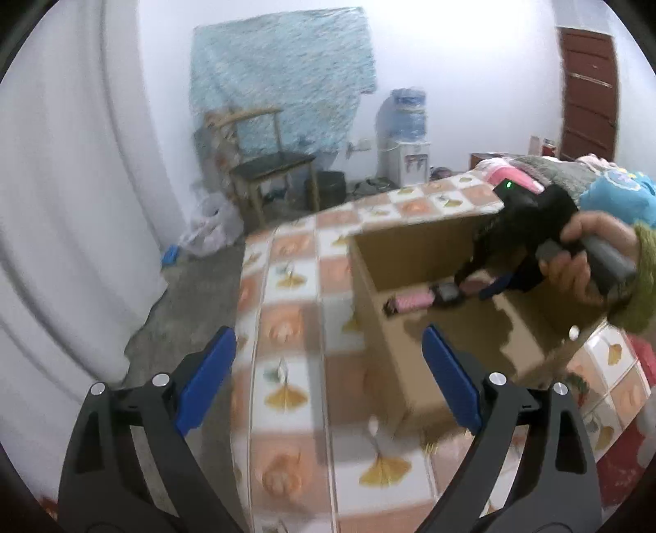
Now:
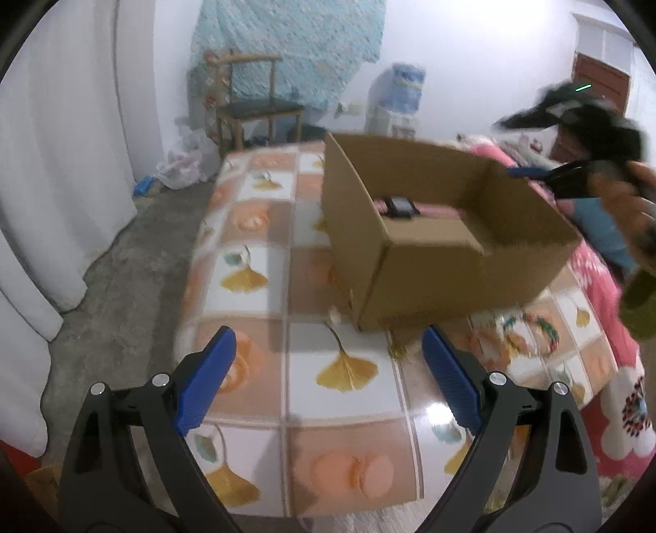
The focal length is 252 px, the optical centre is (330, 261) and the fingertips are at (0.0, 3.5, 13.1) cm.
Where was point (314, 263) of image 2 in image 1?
[349, 371]
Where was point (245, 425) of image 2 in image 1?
[303, 521]
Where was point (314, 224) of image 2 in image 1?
[344, 324]
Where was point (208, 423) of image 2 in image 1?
[273, 520]
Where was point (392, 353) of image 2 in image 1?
[424, 450]
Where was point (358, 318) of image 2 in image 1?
[394, 431]
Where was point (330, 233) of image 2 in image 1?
[360, 336]
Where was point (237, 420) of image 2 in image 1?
[296, 517]
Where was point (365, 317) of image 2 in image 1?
[401, 431]
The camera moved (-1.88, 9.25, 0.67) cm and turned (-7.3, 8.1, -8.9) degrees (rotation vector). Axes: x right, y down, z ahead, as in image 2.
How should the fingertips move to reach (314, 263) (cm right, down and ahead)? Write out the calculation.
Same point in image 1: (349, 371)
Lens distortion: too large to triangulate
Depth by eye ≈ 28.5 cm
Right of the camera = (x - centre x) × depth / focal length = (314 - 330) × 28.5 / 252 = -1.8 cm
Down from the camera = (y - centre y) × depth / focal length = (263 - 261) × 28.5 / 252 = 0.2 cm
From the fingertips = (right, down, depth) - fingertips = (-1.8, 0.2, 28.5) - (0.0, 3.5, 13.1) = (-1.8, -3.3, 15.4) cm
Between the fingers? no
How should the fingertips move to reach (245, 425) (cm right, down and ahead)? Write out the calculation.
Same point in image 1: (303, 521)
Lens distortion: too large to triangulate
Depth by eye ≈ 15.5 cm
Right of the camera ≈ -6.5 cm
Down from the camera ≈ 12.6 cm
From the fingertips = (right, down, depth) - fingertips = (-6.5, 12.6, 15.5) - (0.0, 3.5, 13.1) = (-6.5, 9.1, 2.4) cm
Between the fingers? no
